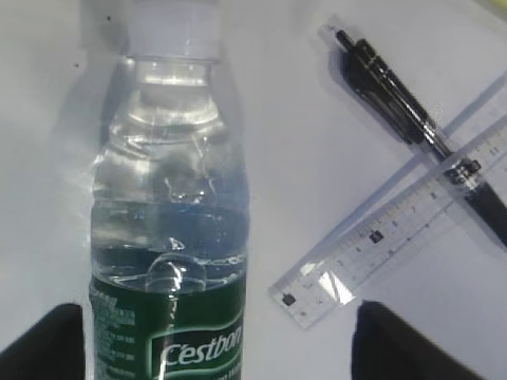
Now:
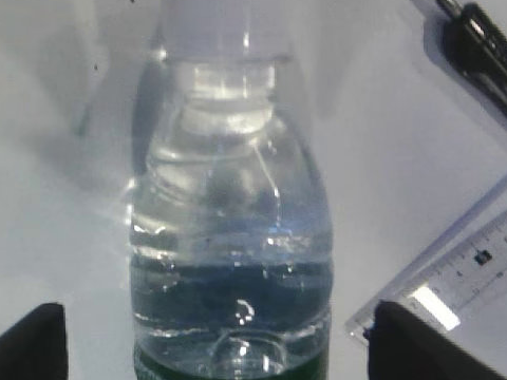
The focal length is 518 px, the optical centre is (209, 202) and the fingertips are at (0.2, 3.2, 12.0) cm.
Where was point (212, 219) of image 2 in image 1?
[157, 169]
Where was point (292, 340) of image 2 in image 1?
[212, 268]
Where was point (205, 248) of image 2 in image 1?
[150, 191]
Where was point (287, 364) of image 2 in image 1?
[208, 287]
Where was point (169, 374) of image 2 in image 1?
[115, 291]
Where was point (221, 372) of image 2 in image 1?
[155, 288]
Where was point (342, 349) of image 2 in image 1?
[263, 309]
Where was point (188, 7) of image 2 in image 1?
[148, 20]
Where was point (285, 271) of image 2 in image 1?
[210, 215]
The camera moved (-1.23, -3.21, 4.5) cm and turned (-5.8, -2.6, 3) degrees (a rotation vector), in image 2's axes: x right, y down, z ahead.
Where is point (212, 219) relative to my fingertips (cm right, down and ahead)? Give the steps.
Match in image 1: (157, 169)
Lens distortion: small
Without the rotation = (157, 169) rotated by (5.8, 2.6, -3) degrees = (177, 118)
Parallax in y = 118 − 219 = -101 px
Pixels from centre = 118 − 202 = -84 px
Depth = (focal length × move down − pixels from centre × move ahead) / parallax = (518 × (-3.21) − (-84) × 4.5) / (-101) = (-1662.78 − (-378)) / (-101) = -1284.78 / (-101) = 12.7 cm
Right of the camera = (x − centre x) × depth / focal length = (212 − 209) × 12.7 / 518 = 0.1 cm
Down from the camera = (y − centre y) × depth / focal length = (219 − 202) × 12.7 / 518 = 0.4 cm
From the fingertips = (right, down, depth) − fingertips = (0.1, 0.4, 12.7) − (0.2, 3.2, 12.0) = (-0.1, -2.8, 0.7) cm
Between the fingers? no
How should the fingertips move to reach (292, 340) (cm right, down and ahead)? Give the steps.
Match in image 1: (212, 268)
Lens distortion: small
Without the rotation = (212, 268) rotated by (5.8, 2.6, -3) degrees = (237, 214)
Parallax in y = 214 − 340 = -126 px
Pixels from centre = 214 − 202 = 12 px
Depth = (focal length × move down − pixels from centre × move ahead) / parallax = (518 × (-3.21) − 12 × 4.5) / (-126) = (-1662.78 − 54) / (-126) = -1716.78 / (-126) = 13.6 cm
Right of the camera = (x − centre x) × depth / focal length = (292 − 209) × 13.6 / 518 = 2.2 cm
Down from the camera = (y − centre y) × depth / focal length = (340 − 202) × 13.6 / 518 = 3.6 cm
From the fingertips = (right, down, depth) − fingertips = (2.2, 3.6, 13.6) − (0.2, 3.2, 12.0) = (2.0, 0.4, 1.6) cm
Between the fingers? maybe
